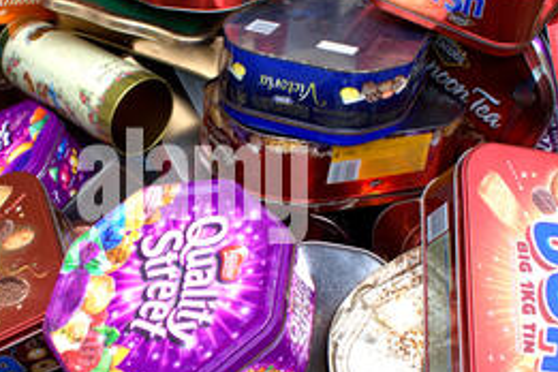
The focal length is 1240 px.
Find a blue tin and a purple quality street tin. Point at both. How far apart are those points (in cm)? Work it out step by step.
Blue tin: at (321, 65), depth ~ 113.1 cm
Purple quality street tin: at (182, 313), depth ~ 103.7 cm
Difference in the image plane ~ 25.2 cm
Depth difference = 113.1 - 103.7 = 9.4 cm
Distance = sqrt(difference in the image plane**2 + depth difference**2) = sqrt(25.2**2 + 9.4**2) = 26.9 cm
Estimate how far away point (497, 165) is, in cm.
106.2
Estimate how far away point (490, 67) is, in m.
1.205
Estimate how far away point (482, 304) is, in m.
1.004
